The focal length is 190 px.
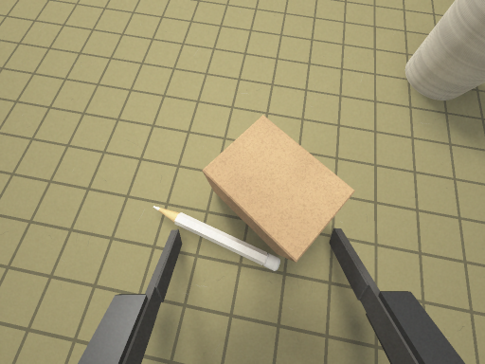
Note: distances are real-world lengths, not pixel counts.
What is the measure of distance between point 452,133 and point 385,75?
2.82 inches

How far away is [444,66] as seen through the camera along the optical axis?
5.54 inches

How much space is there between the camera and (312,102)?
0.162 meters

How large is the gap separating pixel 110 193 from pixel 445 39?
10.26 inches

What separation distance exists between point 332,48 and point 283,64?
0.165ft

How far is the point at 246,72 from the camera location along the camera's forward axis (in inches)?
6.69

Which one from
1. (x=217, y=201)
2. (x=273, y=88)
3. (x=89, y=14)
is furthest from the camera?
(x=89, y=14)

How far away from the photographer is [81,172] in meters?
0.142

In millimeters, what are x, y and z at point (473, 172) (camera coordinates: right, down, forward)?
(176, -7, 146)

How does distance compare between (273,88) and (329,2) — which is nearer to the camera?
(273,88)

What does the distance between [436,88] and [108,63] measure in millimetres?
278

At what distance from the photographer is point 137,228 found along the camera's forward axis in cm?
13.1

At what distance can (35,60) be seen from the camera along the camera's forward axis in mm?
171

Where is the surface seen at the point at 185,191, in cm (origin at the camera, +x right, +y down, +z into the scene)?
(-4.1, 0.7, 13.9)

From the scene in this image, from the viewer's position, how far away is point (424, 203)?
13.9cm

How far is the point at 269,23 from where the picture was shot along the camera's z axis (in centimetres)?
18.7

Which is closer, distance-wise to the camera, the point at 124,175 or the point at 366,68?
the point at 124,175
